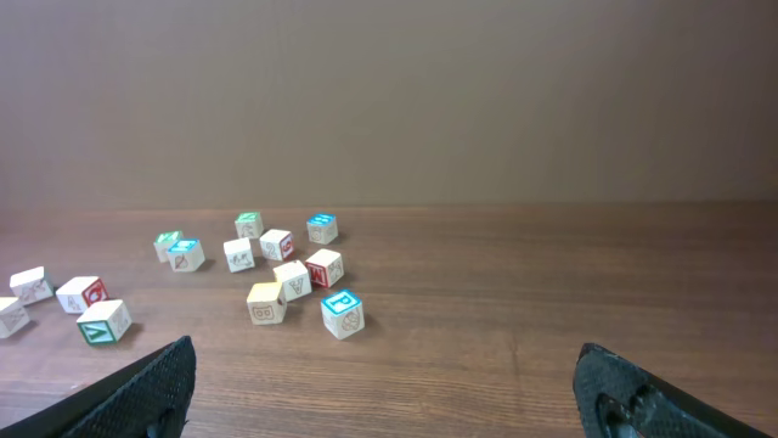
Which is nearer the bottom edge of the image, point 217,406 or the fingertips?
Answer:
Point 217,406 is closer to the bottom edge than the fingertips.
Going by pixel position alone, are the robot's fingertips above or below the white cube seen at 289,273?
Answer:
In the photo, the robot's fingertips are below the white cube seen at 289,273.
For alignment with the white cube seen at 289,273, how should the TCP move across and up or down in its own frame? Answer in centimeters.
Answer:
To center the white cube seen at 289,273 on the tool axis, the gripper moves 10.5 cm left and 15.9 cm down.
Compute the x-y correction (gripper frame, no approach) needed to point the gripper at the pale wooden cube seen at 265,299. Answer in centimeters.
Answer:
The gripper should go 11.9 cm left and 16.2 cm down.
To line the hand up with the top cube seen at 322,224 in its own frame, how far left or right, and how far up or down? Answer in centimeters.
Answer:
To center the top cube seen at 322,224 on the tool axis, the gripper moves 8.7 cm left and 15.6 cm down.
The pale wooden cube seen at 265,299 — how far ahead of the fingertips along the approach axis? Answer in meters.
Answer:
That'd be 0.245 m.
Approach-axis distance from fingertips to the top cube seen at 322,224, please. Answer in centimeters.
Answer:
Roughly 40.6 cm.
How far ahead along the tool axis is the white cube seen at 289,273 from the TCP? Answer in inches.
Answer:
I'd say 11.4 in.
